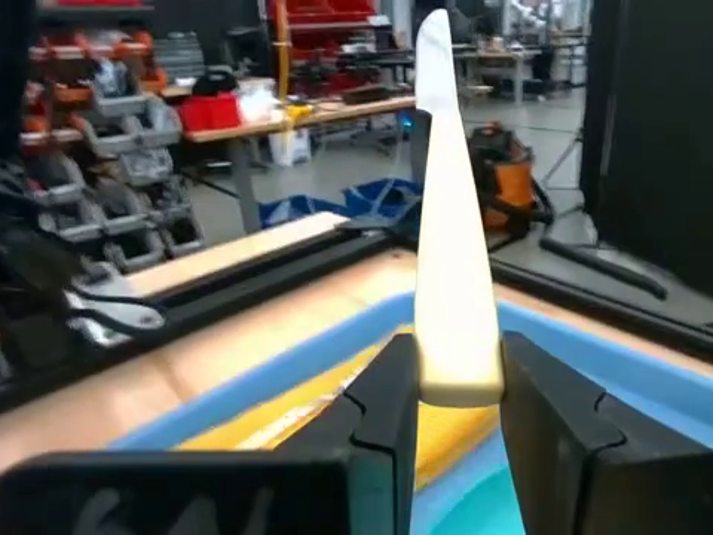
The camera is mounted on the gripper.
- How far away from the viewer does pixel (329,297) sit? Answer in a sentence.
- Seen from the camera, pixel (329,297) lies at a depth of 0.49 metres.
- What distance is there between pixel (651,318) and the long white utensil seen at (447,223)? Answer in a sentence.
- In the real scene, pixel (651,318) and the long white utensil seen at (447,223) are separated by 0.31 metres, point to point.
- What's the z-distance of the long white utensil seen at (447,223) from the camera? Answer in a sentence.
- The distance from the camera to the long white utensil seen at (447,223) is 0.14 metres.
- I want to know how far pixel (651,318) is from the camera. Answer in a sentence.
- From where the picture was taken, pixel (651,318) is about 0.36 metres away.
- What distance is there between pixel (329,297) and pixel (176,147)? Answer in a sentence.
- In the real scene, pixel (329,297) and pixel (176,147) are separated by 1.77 metres, point to point.
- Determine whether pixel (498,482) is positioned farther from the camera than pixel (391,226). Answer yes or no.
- no
